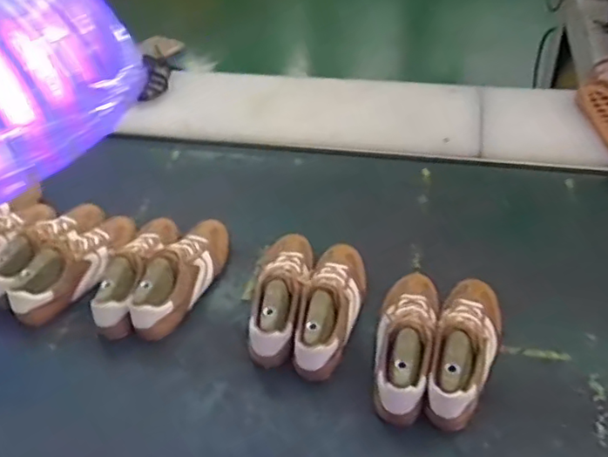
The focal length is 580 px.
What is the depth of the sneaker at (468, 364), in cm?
81.1
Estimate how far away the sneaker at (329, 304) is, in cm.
88.2
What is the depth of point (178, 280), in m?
0.91
